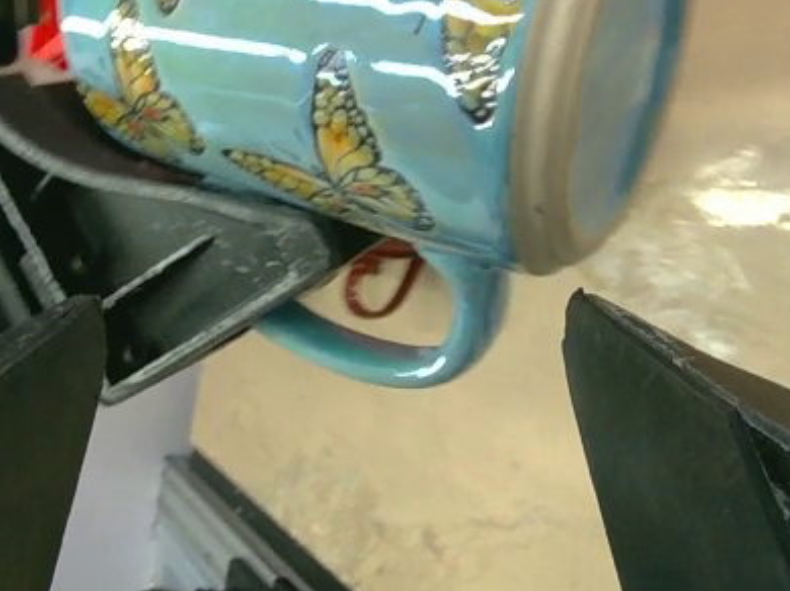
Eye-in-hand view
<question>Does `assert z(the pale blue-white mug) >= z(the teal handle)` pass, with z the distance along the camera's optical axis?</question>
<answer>No</answer>
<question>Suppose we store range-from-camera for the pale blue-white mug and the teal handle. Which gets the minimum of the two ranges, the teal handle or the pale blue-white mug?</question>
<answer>The pale blue-white mug</answer>
